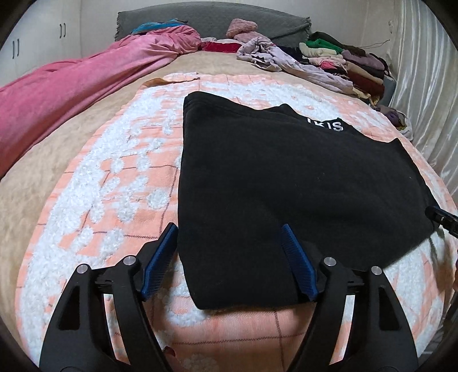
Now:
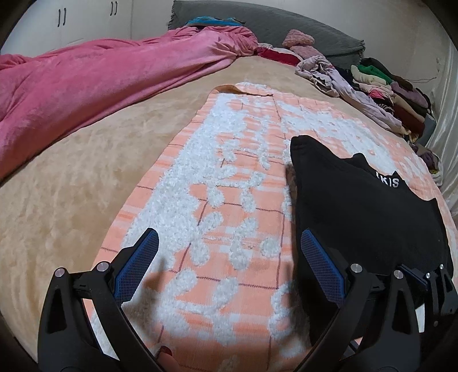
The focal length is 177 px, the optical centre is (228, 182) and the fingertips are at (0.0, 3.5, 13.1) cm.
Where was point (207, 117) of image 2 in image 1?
[128, 109]
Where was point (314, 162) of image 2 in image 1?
[202, 112]
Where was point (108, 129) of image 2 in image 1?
[52, 140]
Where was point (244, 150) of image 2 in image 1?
[150, 125]
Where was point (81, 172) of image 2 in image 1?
[31, 177]
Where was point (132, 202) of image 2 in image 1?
[59, 185]
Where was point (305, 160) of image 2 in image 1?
[191, 113]
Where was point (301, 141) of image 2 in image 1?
[190, 98]
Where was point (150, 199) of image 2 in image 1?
[71, 180]
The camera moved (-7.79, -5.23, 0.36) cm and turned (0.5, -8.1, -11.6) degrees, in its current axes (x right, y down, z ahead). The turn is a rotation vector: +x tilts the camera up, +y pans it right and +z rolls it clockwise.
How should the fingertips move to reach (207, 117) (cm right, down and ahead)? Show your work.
Match in image 1: (128, 109)
Lens distortion: too large to triangulate
Depth: about 28.4 cm
Right of the camera: about -3.6 cm
Down from the camera: about -10.9 cm
From the fingertips = (right, down, depth) - fingertips = (-3.6, -10.9, 28.4) - (0.0, 3.5, 13.1) = (-3.6, -14.4, 15.3) cm
Between the fingers? no
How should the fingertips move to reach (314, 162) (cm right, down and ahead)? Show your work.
Match in image 1: (202, 112)
Lens distortion: too large to triangulate
Depth: about 17.5 cm
Right of the camera: about 9.3 cm
Down from the camera: about -2.2 cm
From the fingertips = (right, down, depth) - fingertips = (9.3, -2.2, 17.5) - (0.0, 3.5, 13.1) = (9.3, -5.7, 4.4) cm
Between the fingers? no
